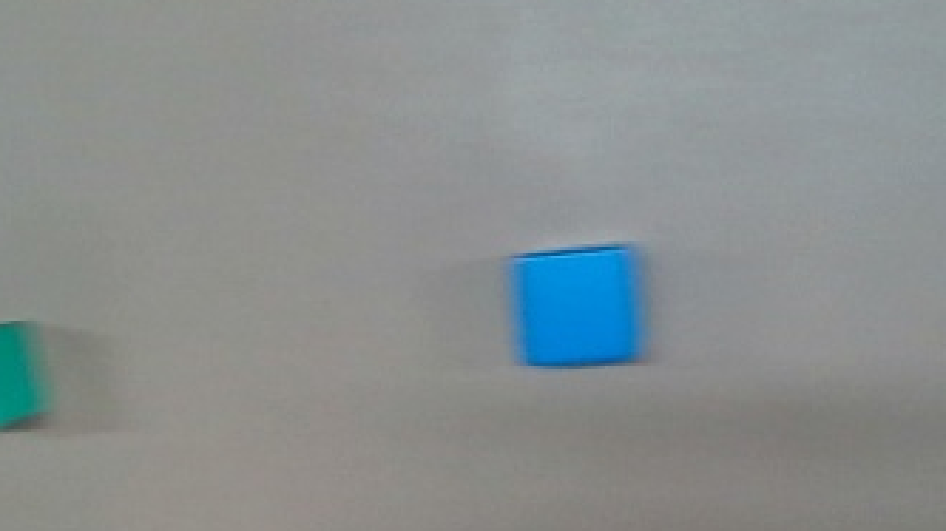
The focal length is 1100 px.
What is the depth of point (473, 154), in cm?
52.3
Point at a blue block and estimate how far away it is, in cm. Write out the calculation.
Location: (578, 299)
Edge pixels: (516, 310), (641, 304)
Size in pixels = √((641 - 516)² + (310 - 304)²) = 125 px
True size ≈ 5.5 cm
Depth = focal length · true size / size in pixels = 1100 · 5.5 / 125 = 48.4 cm
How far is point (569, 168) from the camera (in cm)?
51.7
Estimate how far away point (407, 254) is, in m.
0.539
